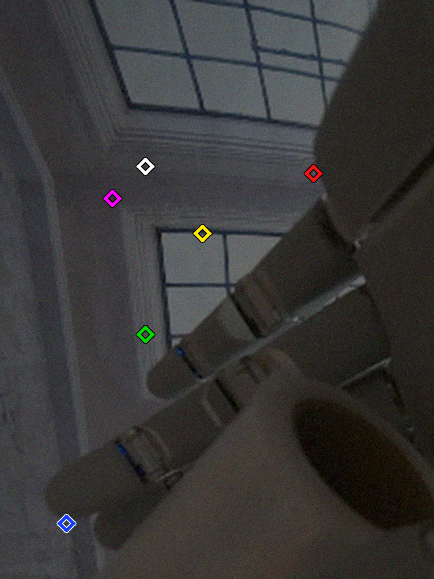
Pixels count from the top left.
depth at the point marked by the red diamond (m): 0.61
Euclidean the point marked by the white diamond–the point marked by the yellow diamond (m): 0.08
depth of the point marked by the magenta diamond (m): 0.55
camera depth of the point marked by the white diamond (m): 0.57
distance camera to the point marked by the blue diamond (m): 0.49
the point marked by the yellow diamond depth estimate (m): 0.57
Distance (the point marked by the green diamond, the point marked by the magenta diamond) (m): 0.14
